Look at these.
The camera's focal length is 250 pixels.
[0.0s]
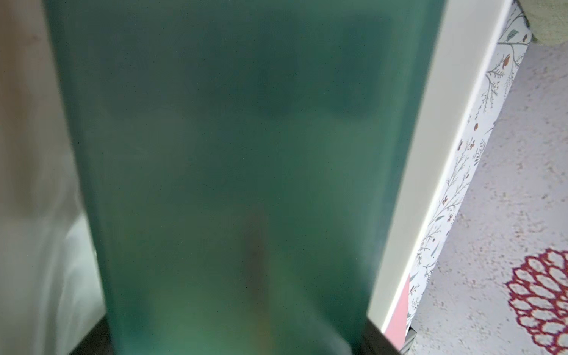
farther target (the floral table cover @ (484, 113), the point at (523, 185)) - The point at (523, 185)
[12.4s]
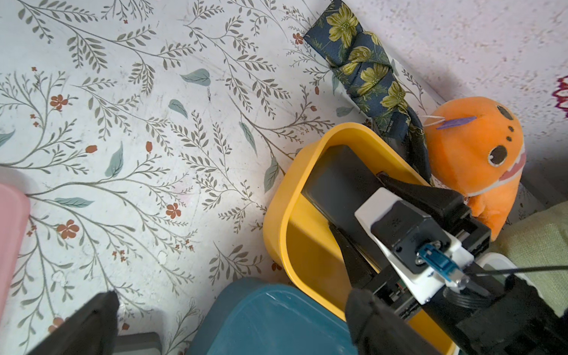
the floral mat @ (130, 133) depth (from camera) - 21.9 cm
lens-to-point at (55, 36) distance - 19.1 cm
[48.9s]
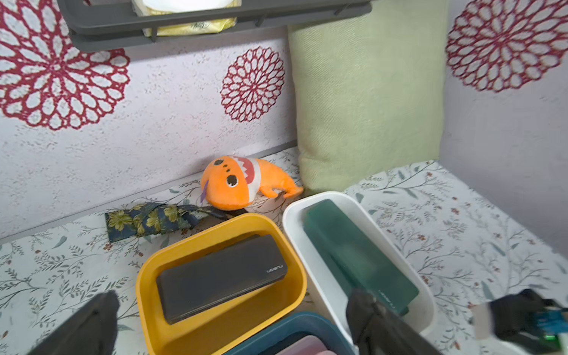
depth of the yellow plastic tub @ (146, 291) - 36.0 cm
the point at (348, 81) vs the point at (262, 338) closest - The point at (262, 338)
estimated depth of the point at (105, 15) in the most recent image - 24.4 cm
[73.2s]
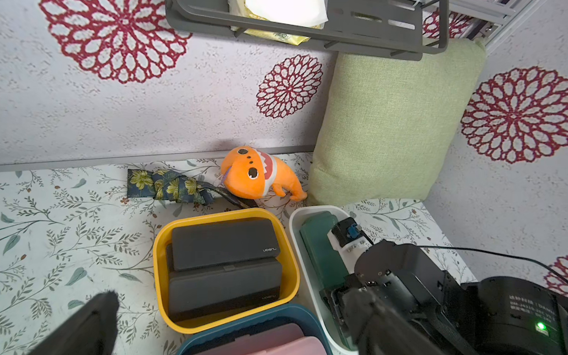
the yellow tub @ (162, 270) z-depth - 38.1 cm
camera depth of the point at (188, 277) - 37.9 cm
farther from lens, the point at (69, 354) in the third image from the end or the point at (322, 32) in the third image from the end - The point at (322, 32) in the third image from the end
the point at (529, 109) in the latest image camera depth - 68.1 cm
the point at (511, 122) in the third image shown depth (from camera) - 65.9 cm
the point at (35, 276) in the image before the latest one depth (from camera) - 37.5 cm
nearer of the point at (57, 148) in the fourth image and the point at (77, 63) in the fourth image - The point at (77, 63) in the fourth image
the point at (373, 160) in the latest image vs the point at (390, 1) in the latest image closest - The point at (390, 1) in the latest image
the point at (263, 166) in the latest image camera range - 53.3 cm
